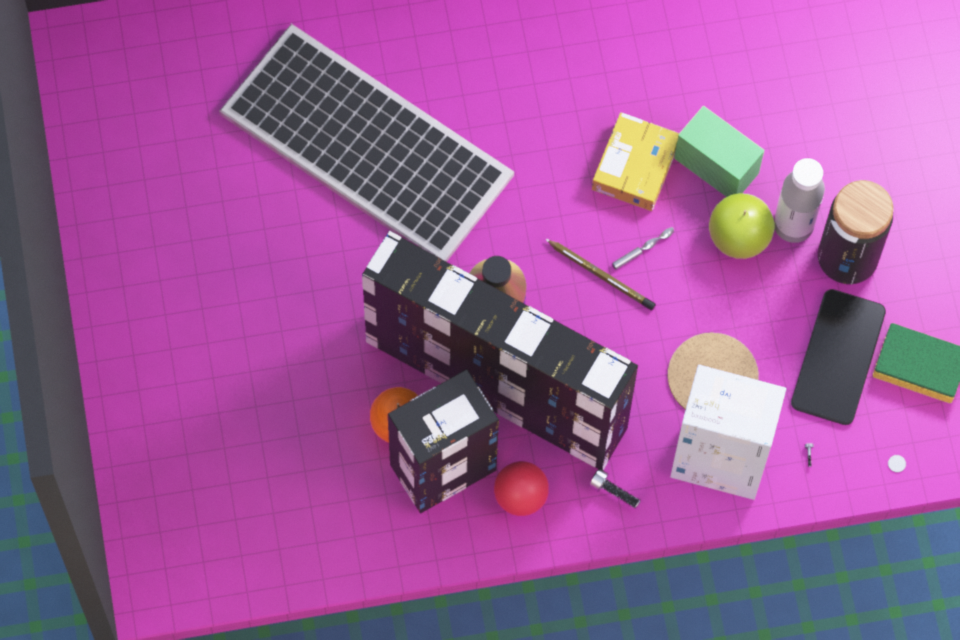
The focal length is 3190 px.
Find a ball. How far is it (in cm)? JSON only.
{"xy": [521, 488], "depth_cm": 327.0}
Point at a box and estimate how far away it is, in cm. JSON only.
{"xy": [443, 441], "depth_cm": 316.9}
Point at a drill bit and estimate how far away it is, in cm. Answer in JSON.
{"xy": [639, 250], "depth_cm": 341.4}
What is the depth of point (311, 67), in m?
3.48
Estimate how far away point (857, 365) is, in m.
3.37
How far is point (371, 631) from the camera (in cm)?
424.3
